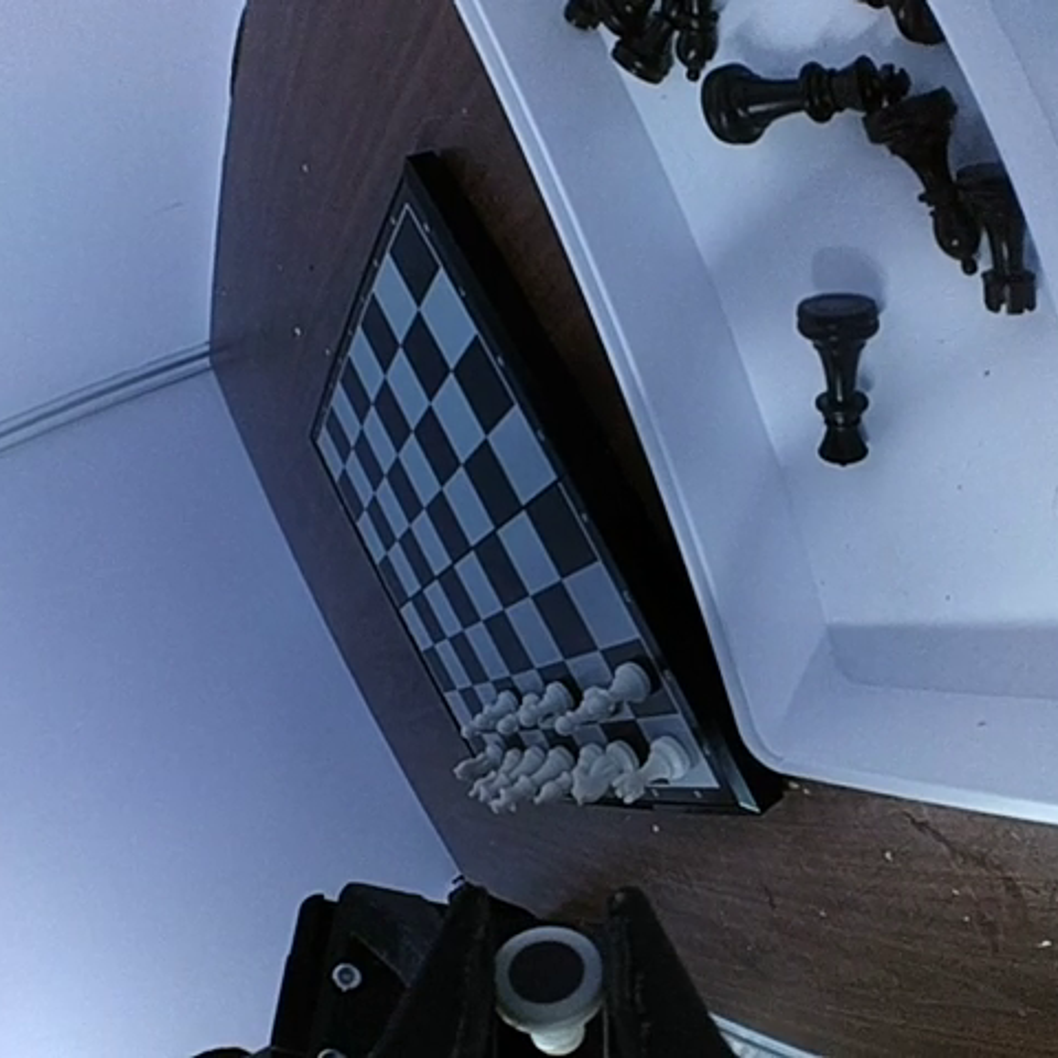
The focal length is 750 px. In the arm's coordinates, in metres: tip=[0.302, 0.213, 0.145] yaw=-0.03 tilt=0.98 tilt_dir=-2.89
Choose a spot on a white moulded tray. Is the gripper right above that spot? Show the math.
White moulded tray: at (975, 618)
Where the gripper would land: (999, 559)
Error right in the picture ≈ 0.000 m
Error up in the picture ≈ -0.018 m
Picture right, in the arm's axes = (cos(yaw), sin(yaw)) = (cos(-0.03), sin(-0.03)) = (1.000, -0.030)
Picture up, in the arm's axes = (-sin(yaw), cos(yaw)) = (0.030, 1.000)
Move = error right · picture right + error up · picture up = 0.000 · (1.000, -0.030) + (-0.018) · (0.030, 1.000) = (-0.001, -0.018) m
New position = tip + move = (0.302, 0.213) + (-0.001, -0.018) = (0.301, 0.195) m
Length of the move = √((-0.001)² + (-0.018)²) = 0.018 m
Lined up (within 0.02 m)? 0.018 < 0.02, so yes
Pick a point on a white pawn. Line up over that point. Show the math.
White pawn: at (671, 761)
Where the gripper would land: (999, 559)
Error right in the picture ≈ -0.072 m
Error up in the picture ≈ -0.133 m
Picture right, in the arm's axes = (cos(yaw), sin(yaw)) = (cos(-0.03), sin(-0.03)) = (1.000, -0.030)
Picture up, in the arm's axes = (-sin(yaw), cos(yaw)) = (0.030, 1.000)
Move = error right · picture right + error up · picture up = -0.072 · (1.000, -0.030) + (-0.133) · (0.030, 1.000) = (-0.076, -0.131) m
New position = tip + move = (0.302, 0.213) + (-0.076, -0.131) = (0.226, 0.082) m
Length of the move = √((-0.076)² + (-0.131)²) = 0.151 m
Lined up to begin with (within 0.02 m)? 0.151 ≥ 0.02, so no
